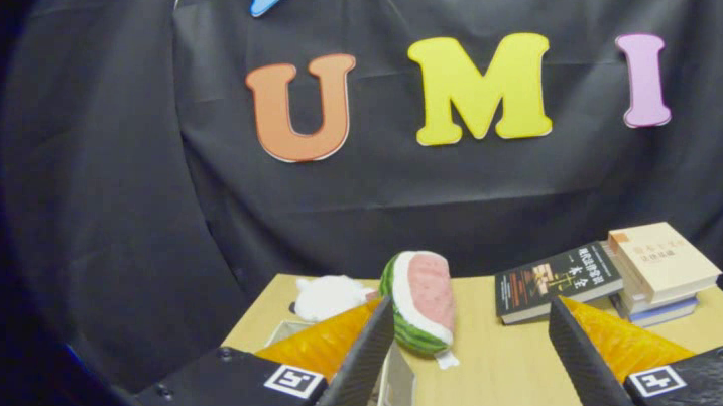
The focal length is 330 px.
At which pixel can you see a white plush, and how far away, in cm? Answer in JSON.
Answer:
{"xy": [330, 295], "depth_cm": 64.7}

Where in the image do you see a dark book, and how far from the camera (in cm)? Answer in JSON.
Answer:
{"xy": [557, 280], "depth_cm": 55.3}

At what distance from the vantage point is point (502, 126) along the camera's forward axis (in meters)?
0.73

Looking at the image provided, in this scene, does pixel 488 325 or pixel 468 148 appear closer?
pixel 488 325

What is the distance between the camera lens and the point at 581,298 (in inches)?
18.63

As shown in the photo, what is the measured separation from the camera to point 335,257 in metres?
0.98

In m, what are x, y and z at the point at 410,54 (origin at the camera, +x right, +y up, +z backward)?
(0.102, 0.424, -0.736)

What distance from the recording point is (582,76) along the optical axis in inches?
24.16

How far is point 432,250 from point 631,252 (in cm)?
52.9

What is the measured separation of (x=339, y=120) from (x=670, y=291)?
88.0 centimetres

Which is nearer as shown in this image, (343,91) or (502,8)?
(502,8)

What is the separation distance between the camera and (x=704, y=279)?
12.34 inches

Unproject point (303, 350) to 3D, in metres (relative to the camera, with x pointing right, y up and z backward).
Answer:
(-0.029, -0.065, -0.113)

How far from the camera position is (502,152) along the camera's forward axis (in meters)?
0.75

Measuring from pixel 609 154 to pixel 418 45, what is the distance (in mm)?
609

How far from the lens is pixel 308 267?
1.04m

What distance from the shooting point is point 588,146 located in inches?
26.27

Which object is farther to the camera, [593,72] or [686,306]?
[593,72]

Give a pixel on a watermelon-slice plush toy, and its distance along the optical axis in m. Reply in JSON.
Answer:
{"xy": [422, 301], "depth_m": 0.558}

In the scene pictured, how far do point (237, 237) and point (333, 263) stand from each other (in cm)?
35.8
